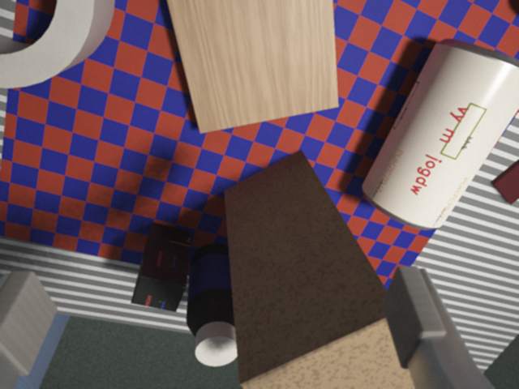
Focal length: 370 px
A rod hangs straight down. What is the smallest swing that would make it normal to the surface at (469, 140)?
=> 8 deg
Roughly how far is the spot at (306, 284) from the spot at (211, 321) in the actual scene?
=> 110 mm
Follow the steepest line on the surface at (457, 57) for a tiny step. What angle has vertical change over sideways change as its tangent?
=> 64 deg
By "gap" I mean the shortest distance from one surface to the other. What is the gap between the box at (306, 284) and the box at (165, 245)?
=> 45 mm
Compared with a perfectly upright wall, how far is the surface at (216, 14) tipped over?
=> 90 deg
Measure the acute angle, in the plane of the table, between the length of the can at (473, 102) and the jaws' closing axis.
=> 71 deg
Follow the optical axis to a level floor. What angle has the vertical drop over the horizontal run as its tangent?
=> 61 deg
